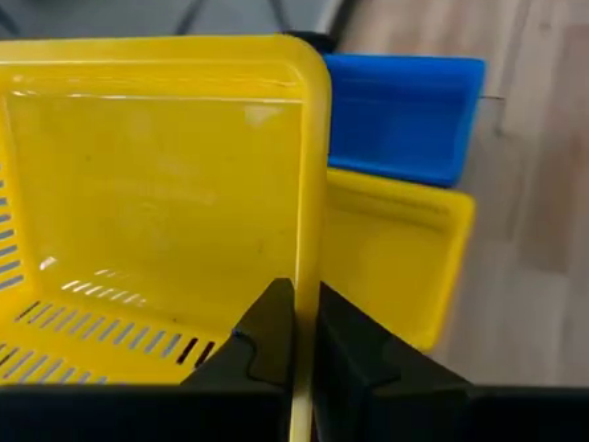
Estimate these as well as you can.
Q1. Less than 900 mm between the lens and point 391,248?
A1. yes

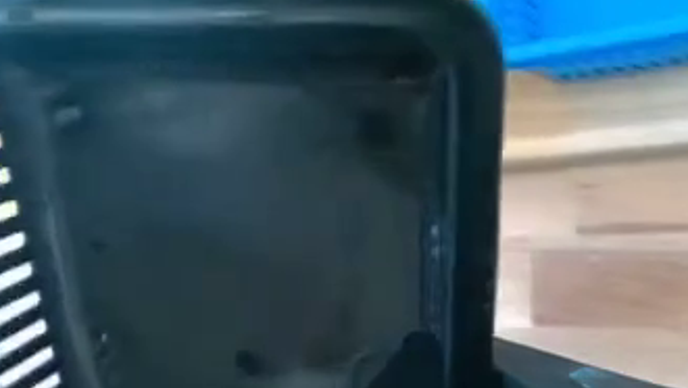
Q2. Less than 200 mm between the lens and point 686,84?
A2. no

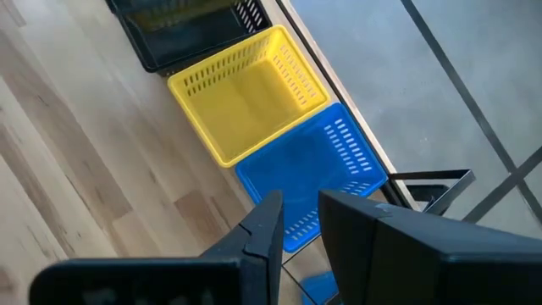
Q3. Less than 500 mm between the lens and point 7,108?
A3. yes

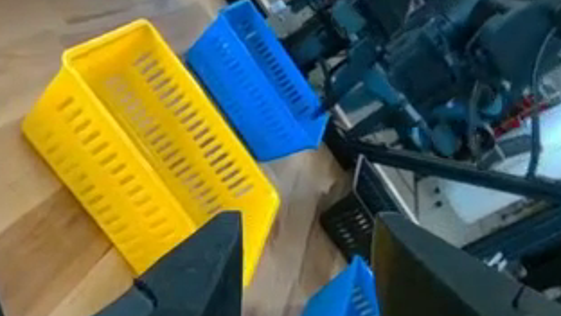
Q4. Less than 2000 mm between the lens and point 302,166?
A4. yes

